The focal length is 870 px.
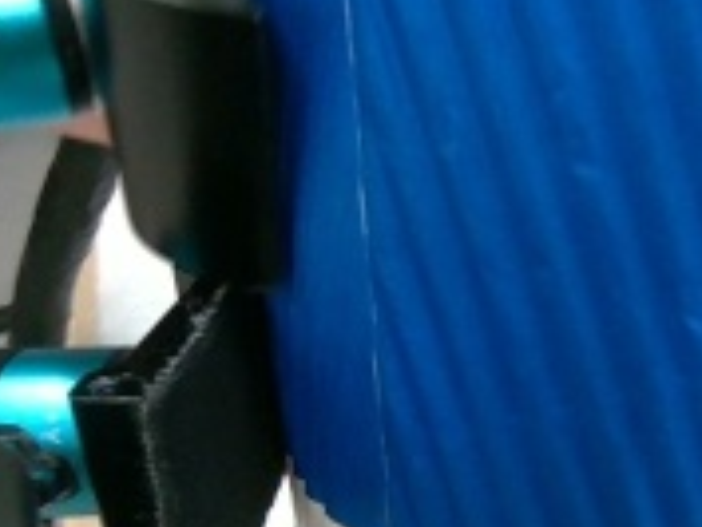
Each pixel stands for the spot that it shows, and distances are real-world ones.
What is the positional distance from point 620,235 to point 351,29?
0.03m

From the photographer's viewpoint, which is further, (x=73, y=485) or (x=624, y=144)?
(x=73, y=485)

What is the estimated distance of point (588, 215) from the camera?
0.06 meters

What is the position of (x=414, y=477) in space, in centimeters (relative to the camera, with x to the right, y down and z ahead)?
(0.6, 1.9, 7.6)

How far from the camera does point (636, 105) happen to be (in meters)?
0.06

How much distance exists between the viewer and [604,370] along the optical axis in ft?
0.22

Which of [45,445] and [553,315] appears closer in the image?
[553,315]

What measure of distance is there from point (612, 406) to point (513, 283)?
13 mm

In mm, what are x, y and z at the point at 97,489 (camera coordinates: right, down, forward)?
(-22, 20, 80)

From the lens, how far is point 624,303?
0.213 ft

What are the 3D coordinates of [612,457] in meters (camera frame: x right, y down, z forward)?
(0.022, 0.016, 0.069)

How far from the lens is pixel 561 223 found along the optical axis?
0.06m

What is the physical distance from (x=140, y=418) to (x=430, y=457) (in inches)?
0.97

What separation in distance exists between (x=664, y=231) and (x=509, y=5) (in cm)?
2.0

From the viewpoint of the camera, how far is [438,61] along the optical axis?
0.210 feet

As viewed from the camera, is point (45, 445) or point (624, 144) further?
point (45, 445)

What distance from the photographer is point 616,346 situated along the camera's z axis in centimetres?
6.6

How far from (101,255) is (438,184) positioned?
0.36 m

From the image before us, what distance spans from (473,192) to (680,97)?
0.055ft

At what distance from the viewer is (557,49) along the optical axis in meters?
0.06

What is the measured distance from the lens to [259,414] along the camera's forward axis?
0.10 m
